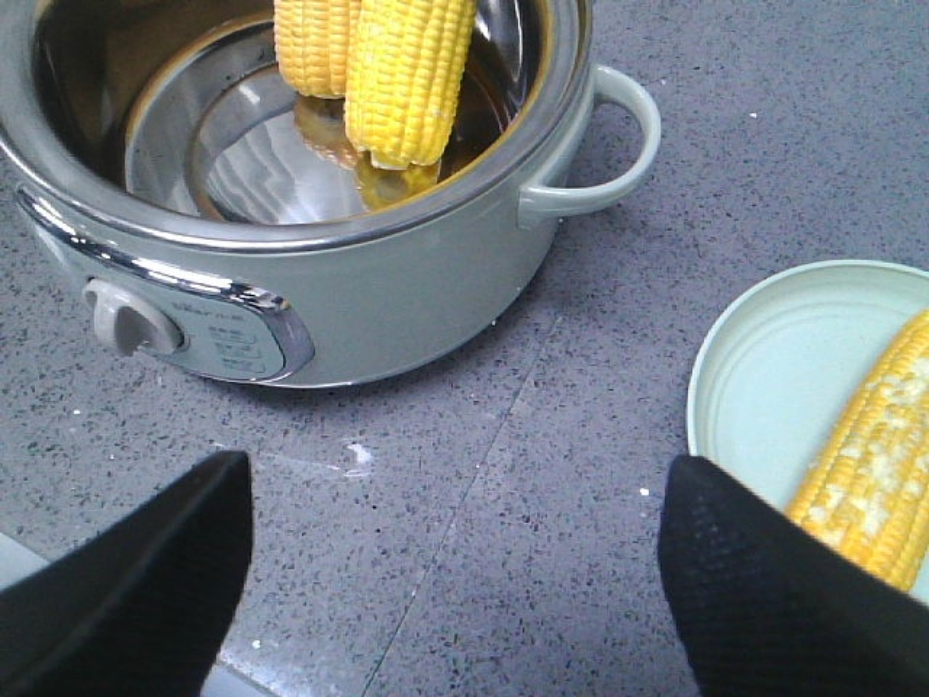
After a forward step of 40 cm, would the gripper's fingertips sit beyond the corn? Yes
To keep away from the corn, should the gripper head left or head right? Right
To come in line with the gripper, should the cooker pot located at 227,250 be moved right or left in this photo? Right
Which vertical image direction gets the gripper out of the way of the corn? Down
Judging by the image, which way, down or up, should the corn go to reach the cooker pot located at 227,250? Down
